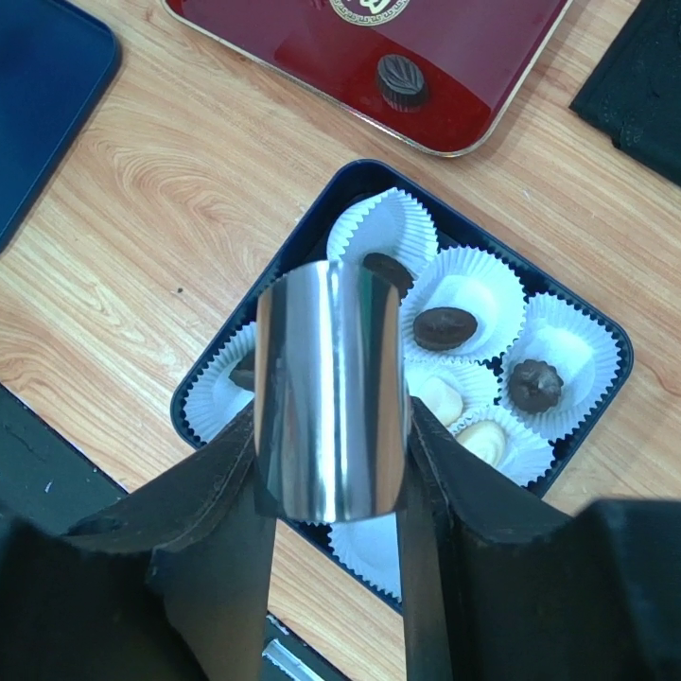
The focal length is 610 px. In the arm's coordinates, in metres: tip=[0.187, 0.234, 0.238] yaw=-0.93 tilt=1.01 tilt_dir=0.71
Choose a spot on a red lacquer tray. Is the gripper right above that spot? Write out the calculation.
Red lacquer tray: pixel (469, 41)
Spot straight below the gripper: (330, 408)
Gap right in the picture: about 0.063 m
Gap up in the picture: about 0.231 m
Picture right, in the arm's axes = (cos(yaw), sin(yaw)) = (cos(-0.93), sin(-0.93)) = (0.598, -0.802)
Picture up, in the arm's axes = (-sin(yaw), cos(yaw)) = (0.802, 0.598)
Move = gap right * picture right + gap up * picture up = 0.063 * (0.598, -0.802) + 0.231 * (0.802, 0.598) = (0.223, 0.088) m
New position = tip + move = (0.187, 0.234) + (0.223, 0.088) = (0.410, 0.322) m
Length of the move = sqrt(0.223^2 + 0.088^2) = 0.240 m
Lined up (within 0.02 m)? 0.240 >= 0.02, so no
